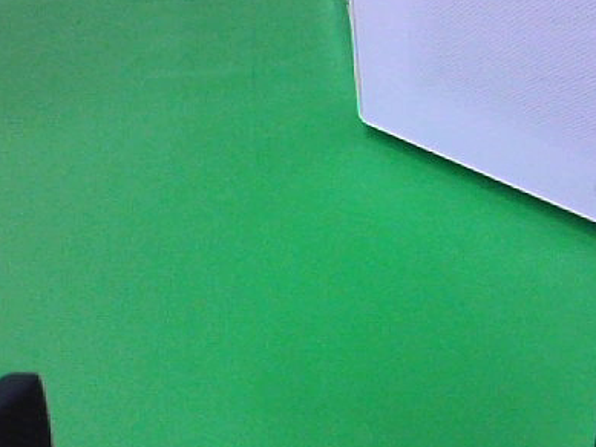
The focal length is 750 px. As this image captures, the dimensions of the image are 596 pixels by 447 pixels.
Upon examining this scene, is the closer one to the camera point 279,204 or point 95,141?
point 279,204

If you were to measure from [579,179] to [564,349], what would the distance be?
0.093 metres

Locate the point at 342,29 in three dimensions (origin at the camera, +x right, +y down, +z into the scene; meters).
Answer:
(0.038, -0.164, 0.642)

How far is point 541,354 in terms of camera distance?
407 mm

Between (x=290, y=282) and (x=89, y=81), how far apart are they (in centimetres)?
28.5

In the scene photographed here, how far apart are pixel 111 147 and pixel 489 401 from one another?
0.338 meters

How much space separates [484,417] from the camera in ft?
1.266

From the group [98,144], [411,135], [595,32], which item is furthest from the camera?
[98,144]

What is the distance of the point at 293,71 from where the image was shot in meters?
0.612

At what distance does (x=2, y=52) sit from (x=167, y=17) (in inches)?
5.82

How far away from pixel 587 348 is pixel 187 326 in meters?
0.227

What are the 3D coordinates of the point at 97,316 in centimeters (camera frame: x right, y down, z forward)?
(-12.2, 5.6, 46.6)

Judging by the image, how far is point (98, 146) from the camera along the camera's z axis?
580 mm

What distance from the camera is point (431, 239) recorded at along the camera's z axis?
473 millimetres

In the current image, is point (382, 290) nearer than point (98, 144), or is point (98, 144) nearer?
point (382, 290)

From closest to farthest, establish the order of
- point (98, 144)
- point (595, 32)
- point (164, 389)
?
point (595, 32)
point (164, 389)
point (98, 144)

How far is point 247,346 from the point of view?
43.6cm

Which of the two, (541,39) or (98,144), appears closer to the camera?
(541,39)

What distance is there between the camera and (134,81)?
63.0cm

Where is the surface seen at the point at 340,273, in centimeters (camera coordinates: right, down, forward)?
(2.7, 3.1, 46.5)

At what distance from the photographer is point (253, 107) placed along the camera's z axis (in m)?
0.587

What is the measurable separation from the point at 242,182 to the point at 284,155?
38mm

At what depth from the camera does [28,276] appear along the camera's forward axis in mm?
497
